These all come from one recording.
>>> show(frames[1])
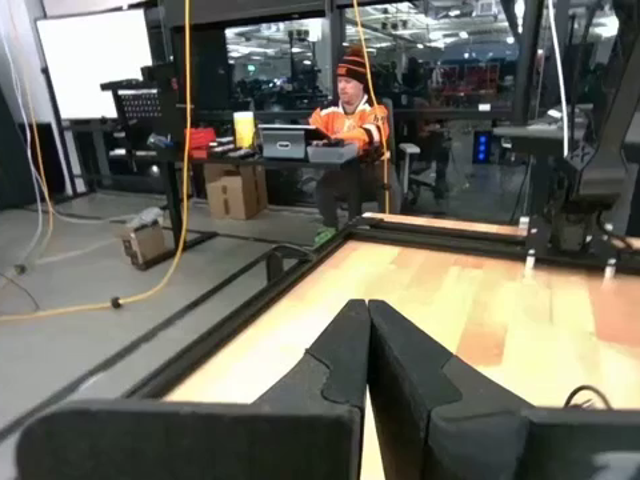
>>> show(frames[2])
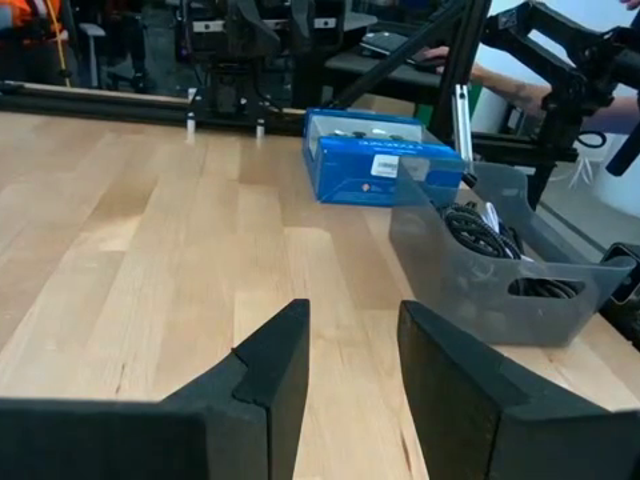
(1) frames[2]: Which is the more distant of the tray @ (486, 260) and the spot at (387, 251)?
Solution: the spot at (387, 251)
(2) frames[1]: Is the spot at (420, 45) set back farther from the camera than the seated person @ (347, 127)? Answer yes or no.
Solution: yes
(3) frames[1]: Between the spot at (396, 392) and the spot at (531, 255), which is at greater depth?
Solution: the spot at (531, 255)
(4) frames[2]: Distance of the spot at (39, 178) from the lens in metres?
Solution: approx. 0.47 metres
